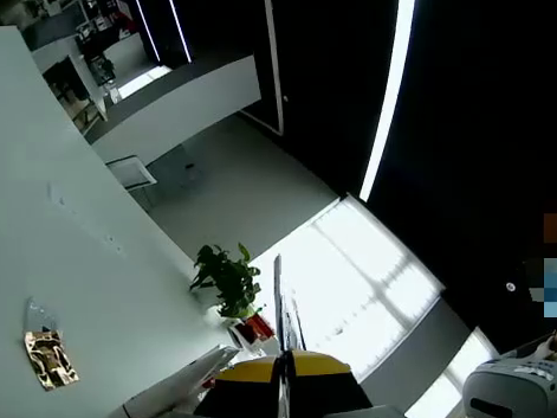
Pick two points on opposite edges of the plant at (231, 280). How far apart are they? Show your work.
True size ~ 27.0 cm
Edge pixels: (194, 280), (252, 280)
Apparent size = 252 - 194 = 58 px
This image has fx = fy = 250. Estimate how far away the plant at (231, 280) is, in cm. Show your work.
Depth = focal length * true size / apparent size = 250 * 27.0 / 58 = 116.4 cm
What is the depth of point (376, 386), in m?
2.038
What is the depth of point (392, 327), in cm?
236.0
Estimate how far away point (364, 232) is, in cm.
290.0
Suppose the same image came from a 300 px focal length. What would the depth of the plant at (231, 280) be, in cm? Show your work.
Depth = focal length * true size / apparent size = 300 * 27.0 / 58 = 139.7 cm
